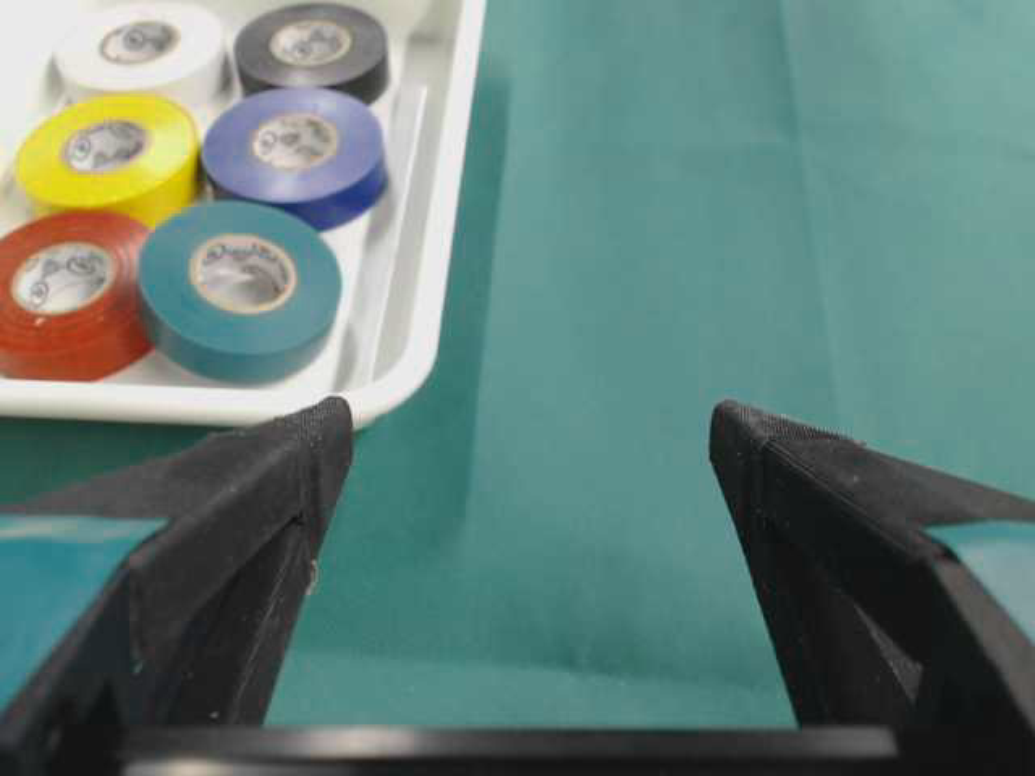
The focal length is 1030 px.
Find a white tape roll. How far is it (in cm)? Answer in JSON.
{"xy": [164, 49], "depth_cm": 47.1}
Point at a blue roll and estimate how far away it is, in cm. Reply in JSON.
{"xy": [299, 152], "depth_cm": 44.8}
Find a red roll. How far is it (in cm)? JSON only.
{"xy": [70, 322], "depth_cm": 36.5}
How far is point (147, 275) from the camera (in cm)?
35.7
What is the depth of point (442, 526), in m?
0.34
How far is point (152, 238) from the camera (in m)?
0.37
